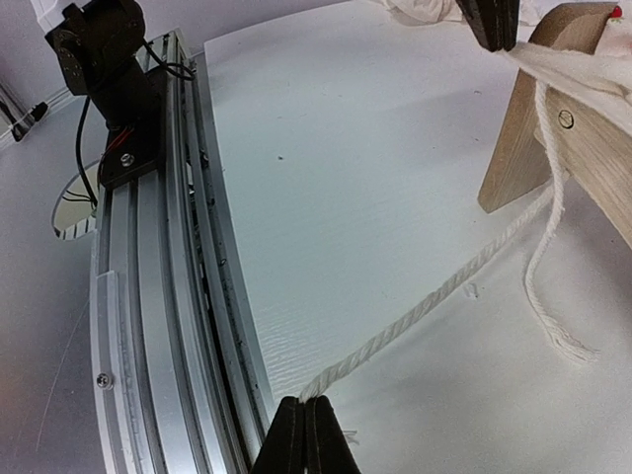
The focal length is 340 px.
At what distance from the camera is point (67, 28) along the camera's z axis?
0.194m

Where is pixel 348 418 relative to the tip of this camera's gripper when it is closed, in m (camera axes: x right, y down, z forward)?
(0.023, 0.050, 0.079)

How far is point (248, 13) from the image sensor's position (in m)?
0.438

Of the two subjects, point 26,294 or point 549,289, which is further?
point 26,294

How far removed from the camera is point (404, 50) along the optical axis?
343 mm

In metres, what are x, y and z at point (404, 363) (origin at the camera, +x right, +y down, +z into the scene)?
(0.055, 0.073, 0.183)

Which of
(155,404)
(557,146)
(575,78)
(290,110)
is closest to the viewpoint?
(575,78)

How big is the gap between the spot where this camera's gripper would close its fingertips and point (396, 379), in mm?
104

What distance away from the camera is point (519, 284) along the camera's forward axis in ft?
0.627

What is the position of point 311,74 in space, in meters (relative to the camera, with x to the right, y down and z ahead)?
(0.003, -0.177, 0.341)

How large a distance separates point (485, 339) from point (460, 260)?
0.055 meters

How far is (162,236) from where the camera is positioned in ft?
0.806

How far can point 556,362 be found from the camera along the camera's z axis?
161 millimetres

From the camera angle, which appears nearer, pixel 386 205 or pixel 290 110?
pixel 386 205

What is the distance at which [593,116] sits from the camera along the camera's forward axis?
0.369ft

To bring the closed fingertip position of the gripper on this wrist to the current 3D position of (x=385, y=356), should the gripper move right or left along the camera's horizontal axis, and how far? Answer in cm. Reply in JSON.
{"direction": "right", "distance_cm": 4.5}

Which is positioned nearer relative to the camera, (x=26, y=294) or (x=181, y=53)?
(x=26, y=294)

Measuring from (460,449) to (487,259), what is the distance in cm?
11.9

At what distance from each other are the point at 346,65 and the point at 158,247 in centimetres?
26.9

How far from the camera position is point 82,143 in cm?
34.7

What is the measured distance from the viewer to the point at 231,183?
27.6 cm

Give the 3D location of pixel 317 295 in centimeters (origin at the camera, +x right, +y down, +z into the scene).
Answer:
(0.5, 3.7, 21.4)

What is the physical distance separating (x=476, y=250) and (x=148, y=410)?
23.8cm

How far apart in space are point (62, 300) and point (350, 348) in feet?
0.775

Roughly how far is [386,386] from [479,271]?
0.311 feet

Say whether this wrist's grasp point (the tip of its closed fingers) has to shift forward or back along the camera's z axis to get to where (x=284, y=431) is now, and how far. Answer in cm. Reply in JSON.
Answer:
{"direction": "back", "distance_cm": 2.0}

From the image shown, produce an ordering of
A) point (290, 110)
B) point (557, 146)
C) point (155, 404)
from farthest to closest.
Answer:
point (290, 110) → point (155, 404) → point (557, 146)
